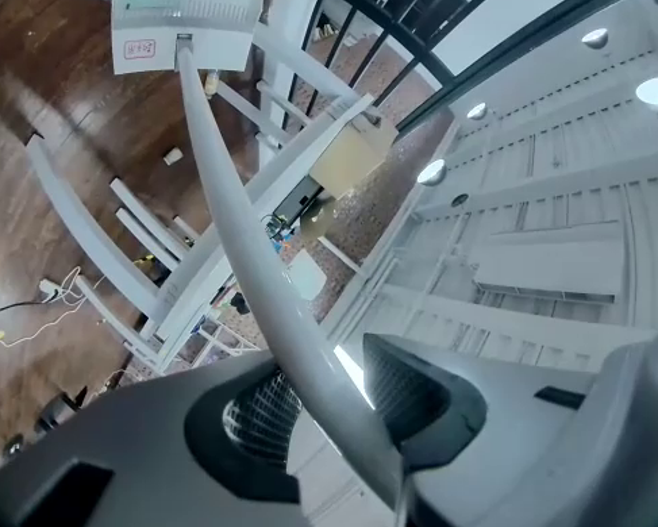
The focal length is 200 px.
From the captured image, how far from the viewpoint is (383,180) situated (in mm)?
4287

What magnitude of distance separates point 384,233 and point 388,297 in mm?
1465

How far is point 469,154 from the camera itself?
12.997ft

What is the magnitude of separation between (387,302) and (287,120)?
3413mm

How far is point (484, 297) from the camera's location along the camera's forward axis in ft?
7.03

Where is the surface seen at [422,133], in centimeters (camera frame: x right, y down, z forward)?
(251.5, -346.1, 448.5)

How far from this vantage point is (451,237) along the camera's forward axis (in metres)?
3.14

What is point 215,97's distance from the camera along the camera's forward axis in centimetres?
83.8

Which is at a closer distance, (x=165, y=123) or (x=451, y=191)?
(x=165, y=123)

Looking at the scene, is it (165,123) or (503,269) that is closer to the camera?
(165,123)

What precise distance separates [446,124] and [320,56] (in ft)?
13.66

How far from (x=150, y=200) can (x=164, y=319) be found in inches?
44.92

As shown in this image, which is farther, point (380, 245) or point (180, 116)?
point (380, 245)

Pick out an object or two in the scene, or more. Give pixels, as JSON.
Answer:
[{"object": "pan", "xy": [184, 6]}]

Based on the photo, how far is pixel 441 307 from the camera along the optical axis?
7.861 feet

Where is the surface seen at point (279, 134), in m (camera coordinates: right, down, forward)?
(-0.262, -0.647, 0.897)

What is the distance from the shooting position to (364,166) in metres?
0.52

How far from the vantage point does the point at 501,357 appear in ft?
5.23
